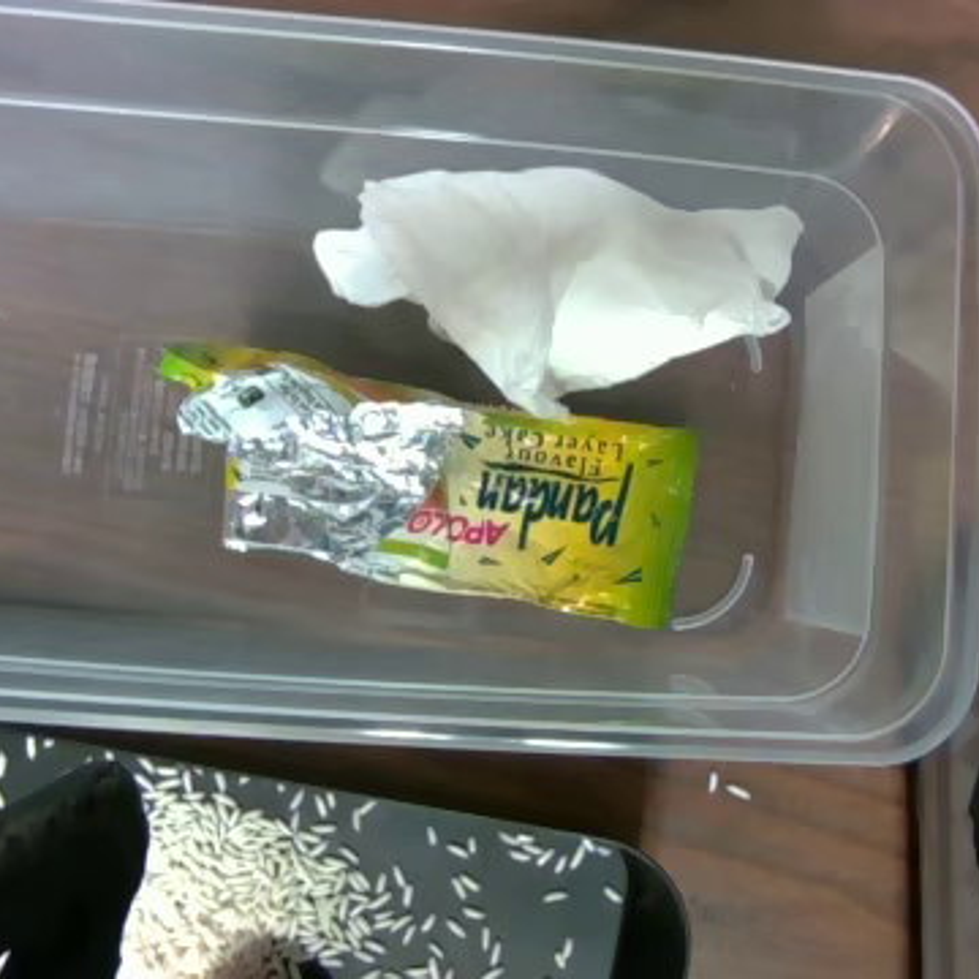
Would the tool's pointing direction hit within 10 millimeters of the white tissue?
no
